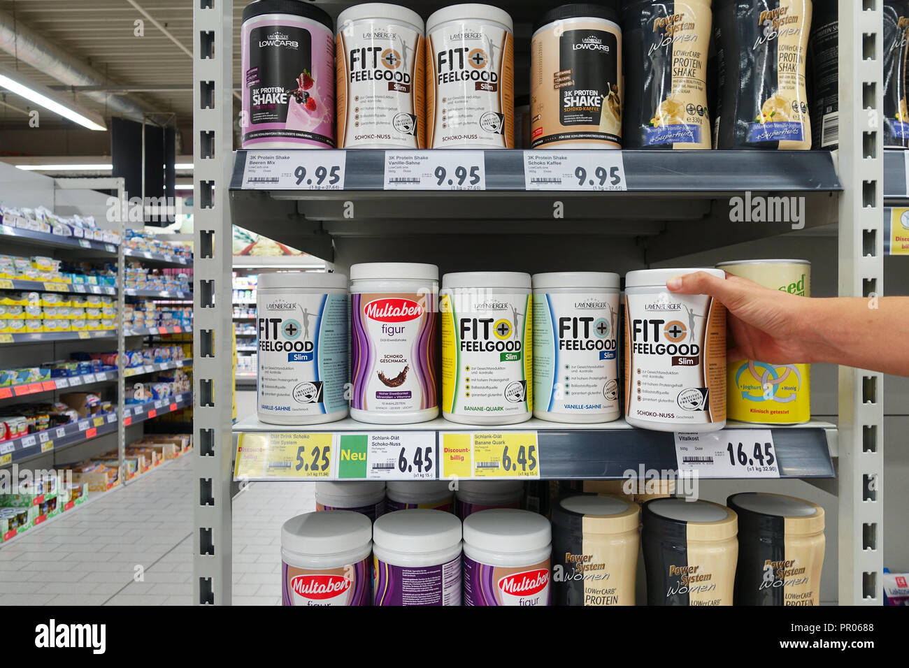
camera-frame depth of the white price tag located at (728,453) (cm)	66
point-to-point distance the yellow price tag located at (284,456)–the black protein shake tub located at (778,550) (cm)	53
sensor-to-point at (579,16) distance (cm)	68
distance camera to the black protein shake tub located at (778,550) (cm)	69
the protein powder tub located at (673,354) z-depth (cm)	64
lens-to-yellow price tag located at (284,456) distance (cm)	65
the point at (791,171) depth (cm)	66
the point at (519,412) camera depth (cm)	68
